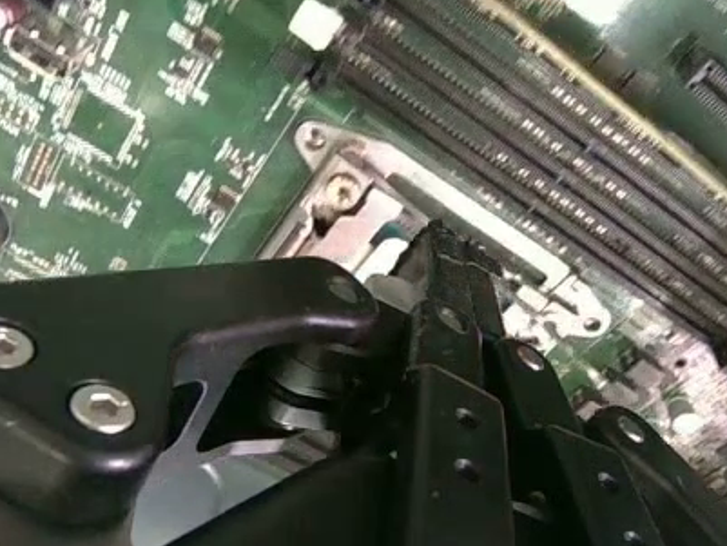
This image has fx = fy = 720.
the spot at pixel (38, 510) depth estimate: 2.7 inches
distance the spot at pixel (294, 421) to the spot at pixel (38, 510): 1.7 inches
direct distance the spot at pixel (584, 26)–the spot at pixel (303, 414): 4.3 inches
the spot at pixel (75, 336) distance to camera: 3.0 inches
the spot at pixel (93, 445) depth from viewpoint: 2.6 inches
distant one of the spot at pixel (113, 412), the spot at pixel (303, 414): the spot at pixel (303, 414)
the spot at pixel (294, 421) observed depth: 4.2 inches
